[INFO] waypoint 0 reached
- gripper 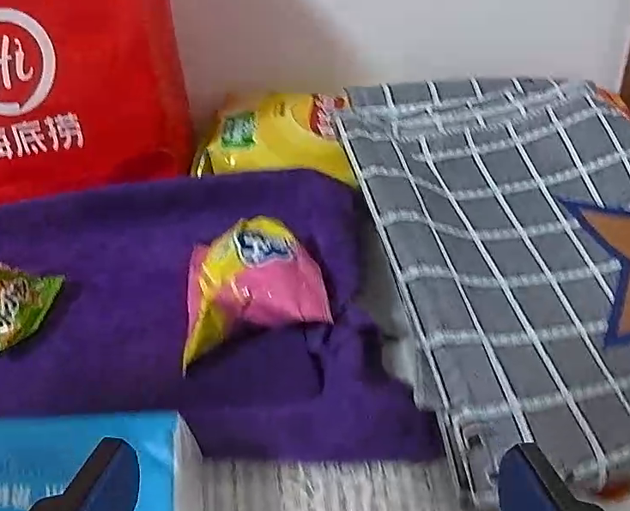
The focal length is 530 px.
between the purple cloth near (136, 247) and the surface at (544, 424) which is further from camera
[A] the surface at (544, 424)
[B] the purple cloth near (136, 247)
[B] the purple cloth near (136, 247)
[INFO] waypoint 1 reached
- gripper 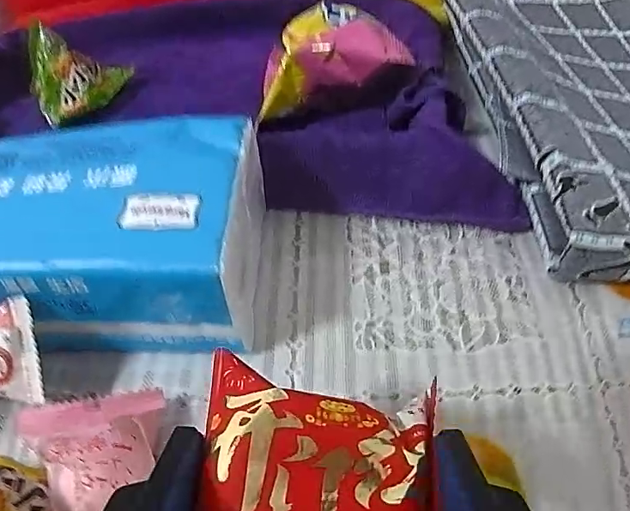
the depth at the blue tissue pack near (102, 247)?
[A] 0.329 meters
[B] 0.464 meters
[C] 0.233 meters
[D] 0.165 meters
[D] 0.165 meters
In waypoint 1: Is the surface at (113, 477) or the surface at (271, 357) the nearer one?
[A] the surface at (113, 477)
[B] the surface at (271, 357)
[A] the surface at (113, 477)
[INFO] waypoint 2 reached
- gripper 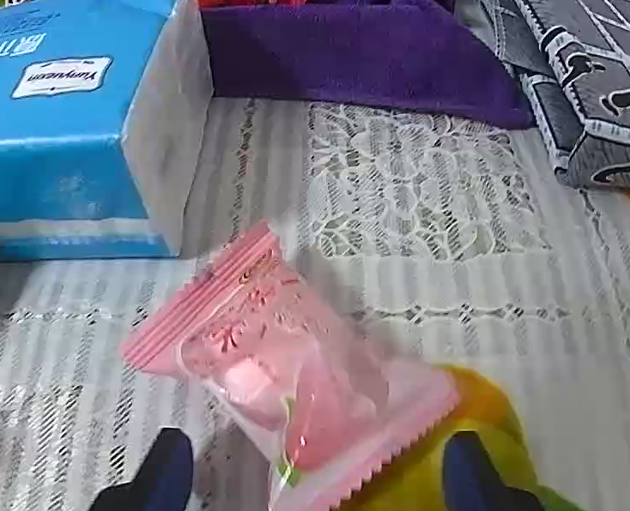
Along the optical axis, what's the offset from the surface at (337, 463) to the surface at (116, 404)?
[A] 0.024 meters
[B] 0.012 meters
[A] 0.024 meters
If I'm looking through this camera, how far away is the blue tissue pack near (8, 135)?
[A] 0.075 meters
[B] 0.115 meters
[B] 0.115 meters
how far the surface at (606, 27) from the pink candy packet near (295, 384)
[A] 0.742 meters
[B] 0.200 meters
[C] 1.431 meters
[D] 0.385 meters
[B] 0.200 meters
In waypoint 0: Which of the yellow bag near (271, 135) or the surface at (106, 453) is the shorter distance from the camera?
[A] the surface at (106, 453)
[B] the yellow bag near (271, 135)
[A] the surface at (106, 453)
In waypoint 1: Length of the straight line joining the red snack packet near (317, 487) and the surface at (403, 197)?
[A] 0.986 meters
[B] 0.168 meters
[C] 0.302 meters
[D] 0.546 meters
[B] 0.168 meters
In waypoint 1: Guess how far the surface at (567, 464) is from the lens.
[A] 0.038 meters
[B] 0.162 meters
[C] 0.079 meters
[B] 0.162 meters
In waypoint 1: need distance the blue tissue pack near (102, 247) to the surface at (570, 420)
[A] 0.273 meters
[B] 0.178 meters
[B] 0.178 meters
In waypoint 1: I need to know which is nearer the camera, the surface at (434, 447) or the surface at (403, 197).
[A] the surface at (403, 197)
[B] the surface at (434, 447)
[B] the surface at (434, 447)
